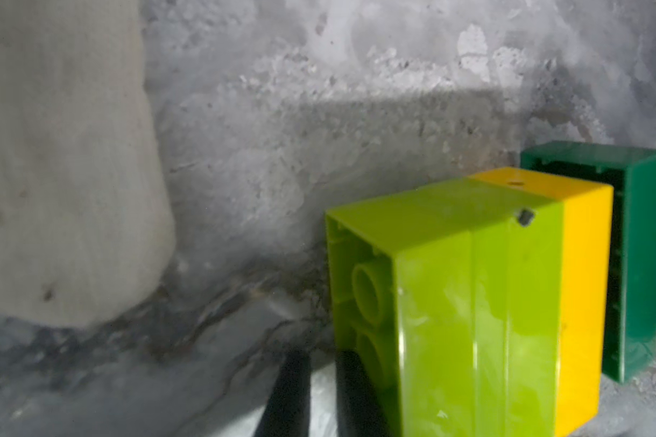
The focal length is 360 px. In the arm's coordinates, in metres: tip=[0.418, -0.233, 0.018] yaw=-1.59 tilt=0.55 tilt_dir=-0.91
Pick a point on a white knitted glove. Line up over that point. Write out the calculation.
White knitted glove: pixel (29, 114)
Where the gripper would land: (319, 363)
Gap right in the image: about -0.056 m
Gap up in the image: about 0.064 m
Image right, in the arm's axes = (cos(yaw), sin(yaw)) = (cos(-1.59), sin(-1.59)) = (-0.019, -1.000)
Image up, in the arm's axes = (-sin(yaw), cos(yaw)) = (1.000, -0.019)
Move = gap right * image right + gap up * image up = -0.056 * (-0.019, -1.000) + 0.064 * (1.000, -0.019) = (0.065, 0.055) m
Target = tip + move = (0.418, -0.233) + (0.065, 0.055) = (0.483, -0.178) m
Distance to move = sqrt(0.065^2 + 0.055^2) = 0.085 m
Lined up already (within 0.02 m)? 0.085 >= 0.02, so no
